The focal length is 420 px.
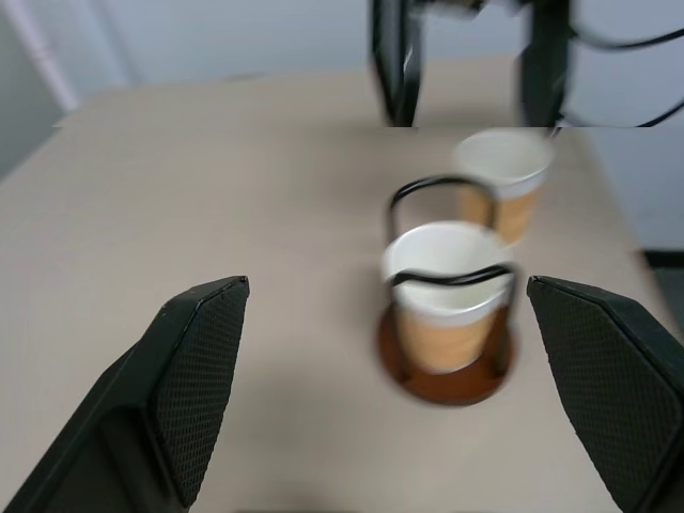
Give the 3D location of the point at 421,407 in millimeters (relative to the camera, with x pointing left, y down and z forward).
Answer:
(-54, 103, 288)

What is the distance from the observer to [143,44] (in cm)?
86.6

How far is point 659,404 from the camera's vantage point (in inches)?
2.39

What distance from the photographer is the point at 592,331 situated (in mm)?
77

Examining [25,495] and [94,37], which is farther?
[94,37]

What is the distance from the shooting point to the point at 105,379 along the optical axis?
0.062 meters

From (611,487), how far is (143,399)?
0.078 metres

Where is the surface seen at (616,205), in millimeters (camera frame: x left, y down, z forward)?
(-259, -49, 396)

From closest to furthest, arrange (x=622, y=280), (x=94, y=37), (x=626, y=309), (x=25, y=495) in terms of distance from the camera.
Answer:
(x=25, y=495) < (x=626, y=309) < (x=622, y=280) < (x=94, y=37)

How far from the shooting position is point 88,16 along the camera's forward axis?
2.747 ft

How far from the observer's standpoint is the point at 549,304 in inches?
3.73

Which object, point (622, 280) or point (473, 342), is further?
point (622, 280)

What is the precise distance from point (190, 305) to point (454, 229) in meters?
0.223

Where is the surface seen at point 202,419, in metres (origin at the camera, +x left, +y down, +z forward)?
(0.025, 0.029, 0.074)

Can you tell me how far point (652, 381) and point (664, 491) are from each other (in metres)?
0.017

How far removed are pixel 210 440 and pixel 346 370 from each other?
0.796 ft

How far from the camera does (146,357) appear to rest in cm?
6.5

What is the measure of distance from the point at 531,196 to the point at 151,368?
339 mm

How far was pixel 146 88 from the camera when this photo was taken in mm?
773

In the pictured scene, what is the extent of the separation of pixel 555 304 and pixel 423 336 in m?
0.175

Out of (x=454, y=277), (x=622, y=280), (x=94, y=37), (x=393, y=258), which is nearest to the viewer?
(x=454, y=277)

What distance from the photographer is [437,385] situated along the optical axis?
0.290 metres
